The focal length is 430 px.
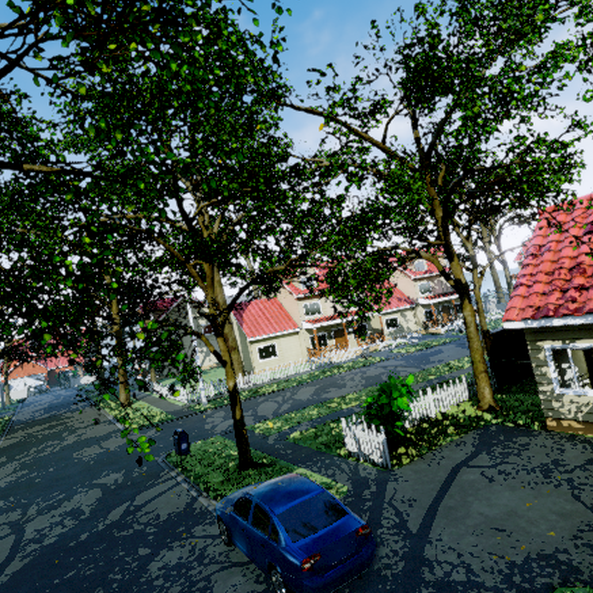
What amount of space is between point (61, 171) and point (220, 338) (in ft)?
34.1

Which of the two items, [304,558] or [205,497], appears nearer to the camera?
[304,558]

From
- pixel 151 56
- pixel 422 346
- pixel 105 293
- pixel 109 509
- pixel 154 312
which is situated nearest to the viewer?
pixel 151 56

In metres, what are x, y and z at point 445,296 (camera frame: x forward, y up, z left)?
(47.80, 0.10, -16.23)

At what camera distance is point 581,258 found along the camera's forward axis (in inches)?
487

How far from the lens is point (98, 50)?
15.7 ft

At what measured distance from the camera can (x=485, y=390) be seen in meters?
15.6

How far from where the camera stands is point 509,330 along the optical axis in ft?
62.8

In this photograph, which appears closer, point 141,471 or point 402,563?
point 402,563

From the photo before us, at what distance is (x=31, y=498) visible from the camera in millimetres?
16225

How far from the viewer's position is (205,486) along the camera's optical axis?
1408 centimetres

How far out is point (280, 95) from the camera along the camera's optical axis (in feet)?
113

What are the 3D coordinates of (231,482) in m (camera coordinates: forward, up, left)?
(13.75, -5.72, 2.03)

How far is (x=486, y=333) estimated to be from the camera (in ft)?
60.0

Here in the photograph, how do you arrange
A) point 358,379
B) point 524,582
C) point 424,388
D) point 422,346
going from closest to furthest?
point 524,582, point 424,388, point 358,379, point 422,346

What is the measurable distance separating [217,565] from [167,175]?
8326mm

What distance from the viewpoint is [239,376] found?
108 feet

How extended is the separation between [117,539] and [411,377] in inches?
372

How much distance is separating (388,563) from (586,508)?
4.05 metres

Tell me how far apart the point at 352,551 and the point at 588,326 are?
865 centimetres

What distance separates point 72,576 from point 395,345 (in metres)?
35.5

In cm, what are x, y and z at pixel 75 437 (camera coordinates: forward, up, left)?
(2646, -846, 1339)

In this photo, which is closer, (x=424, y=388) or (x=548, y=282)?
(x=548, y=282)
